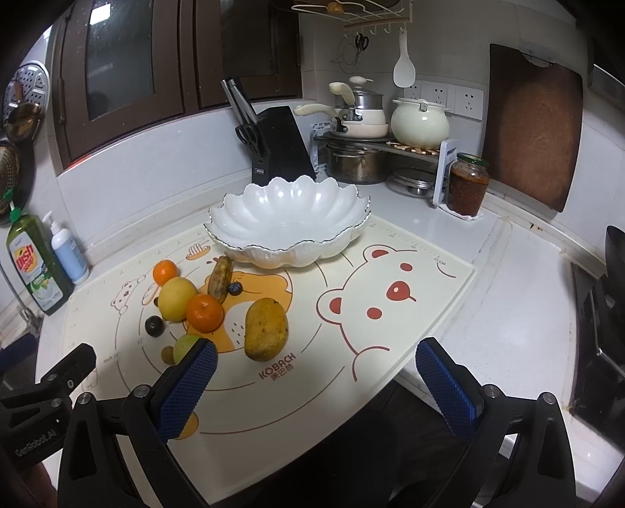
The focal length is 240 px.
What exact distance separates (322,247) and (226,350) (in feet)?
0.576

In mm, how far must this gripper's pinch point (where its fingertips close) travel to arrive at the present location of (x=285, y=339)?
132

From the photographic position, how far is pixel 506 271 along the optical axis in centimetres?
34.4

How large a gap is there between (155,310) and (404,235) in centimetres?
45.4

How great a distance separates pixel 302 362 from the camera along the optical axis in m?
0.247

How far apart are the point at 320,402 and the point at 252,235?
32.4cm

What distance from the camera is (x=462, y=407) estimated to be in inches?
2.37

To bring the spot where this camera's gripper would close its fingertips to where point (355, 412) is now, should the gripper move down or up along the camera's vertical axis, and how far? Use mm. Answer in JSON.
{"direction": "down", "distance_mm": 101}

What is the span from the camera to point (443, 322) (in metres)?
0.275

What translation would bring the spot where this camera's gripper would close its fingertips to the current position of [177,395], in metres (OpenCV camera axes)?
(-0.052, 0.010, -0.060)

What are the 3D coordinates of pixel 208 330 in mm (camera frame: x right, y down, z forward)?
(-131, 74, 266)

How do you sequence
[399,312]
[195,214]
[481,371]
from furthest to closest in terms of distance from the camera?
[195,214] > [399,312] > [481,371]

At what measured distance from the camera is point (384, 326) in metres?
0.278

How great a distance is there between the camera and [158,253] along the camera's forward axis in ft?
1.399

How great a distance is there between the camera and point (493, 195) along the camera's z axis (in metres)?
0.521

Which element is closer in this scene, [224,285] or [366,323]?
[366,323]

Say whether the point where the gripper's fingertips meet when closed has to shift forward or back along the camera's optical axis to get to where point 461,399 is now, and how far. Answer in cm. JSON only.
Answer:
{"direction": "back", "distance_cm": 6.8}

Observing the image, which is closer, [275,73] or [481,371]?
[481,371]

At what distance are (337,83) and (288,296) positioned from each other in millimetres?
448

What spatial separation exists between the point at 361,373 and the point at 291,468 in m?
0.124

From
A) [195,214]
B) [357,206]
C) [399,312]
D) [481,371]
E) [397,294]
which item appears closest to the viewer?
[481,371]

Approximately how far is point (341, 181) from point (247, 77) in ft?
1.439

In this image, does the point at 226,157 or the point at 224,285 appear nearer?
the point at 224,285

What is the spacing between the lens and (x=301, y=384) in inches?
8.91

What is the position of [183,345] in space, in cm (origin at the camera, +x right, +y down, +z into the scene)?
(-13.8, 8.0, 21.4)

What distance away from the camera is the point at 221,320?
27.7 cm

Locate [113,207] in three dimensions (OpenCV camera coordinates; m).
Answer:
(-0.485, -0.146, 0.411)
